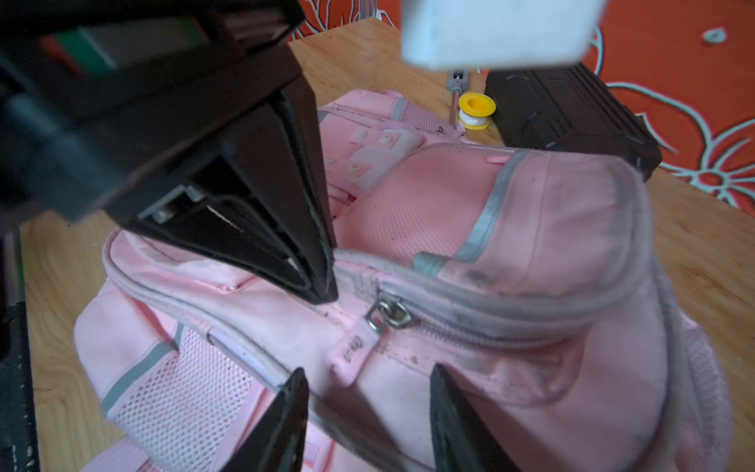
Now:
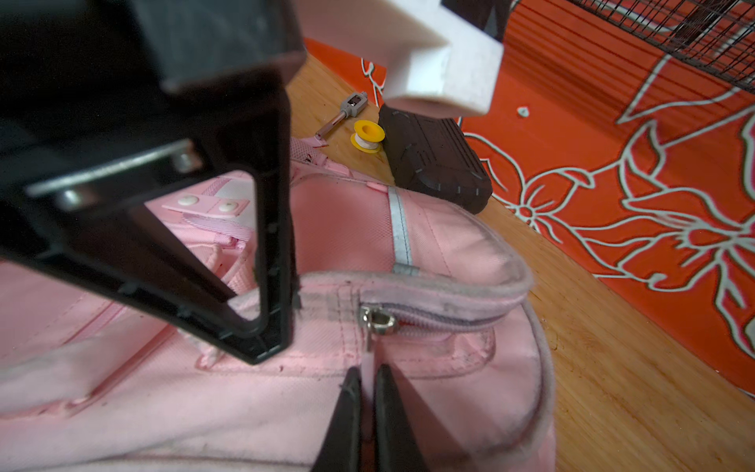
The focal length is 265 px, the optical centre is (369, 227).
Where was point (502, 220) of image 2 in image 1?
[671, 193]
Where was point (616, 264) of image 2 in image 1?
out of view
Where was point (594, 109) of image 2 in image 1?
out of view
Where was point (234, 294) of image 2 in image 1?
moved
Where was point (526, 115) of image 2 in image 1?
[720, 39]
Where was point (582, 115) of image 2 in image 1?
out of view
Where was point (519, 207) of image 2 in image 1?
[699, 173]
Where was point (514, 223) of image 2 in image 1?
[692, 196]
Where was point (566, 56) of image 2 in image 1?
out of view
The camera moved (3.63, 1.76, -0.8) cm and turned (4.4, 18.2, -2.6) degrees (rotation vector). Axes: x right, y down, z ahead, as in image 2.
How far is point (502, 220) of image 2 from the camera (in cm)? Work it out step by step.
Match in image 1: (671, 193)
Lens distortion: small
With the camera's turn undone = (671, 193) rotated by (-4.4, -18.2, 2.6) degrees = (525, 228)
Parallax in x = 525 − 502 = 23 px
Pixels from centre = 525 − 369 = 156 px
Depth = (focal length × move right − pixels from centre × move ahead) ÷ parallax = (265 × 3.63 − 156 × (-0.8)) ÷ 23 = (961.95 − (-124.8)) ÷ 23 = 1086.75 ÷ 23 = 47.2 cm
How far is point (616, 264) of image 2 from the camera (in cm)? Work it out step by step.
Match in image 1: out of view, so can't triangulate
Depth ≈ 46.0 cm
